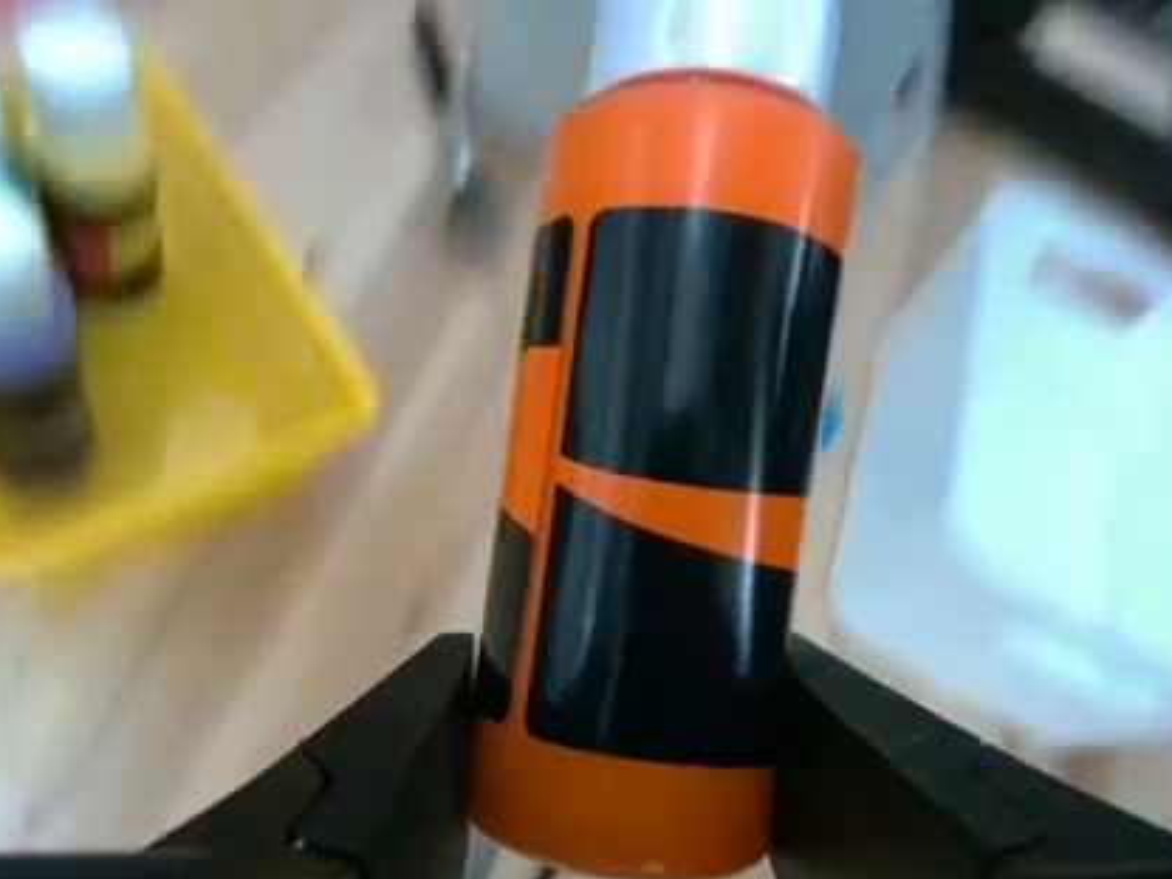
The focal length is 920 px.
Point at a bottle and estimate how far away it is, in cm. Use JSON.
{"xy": [91, 165], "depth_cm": 24.1}
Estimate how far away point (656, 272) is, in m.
0.087
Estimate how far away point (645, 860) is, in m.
0.084
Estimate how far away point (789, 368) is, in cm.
8.8
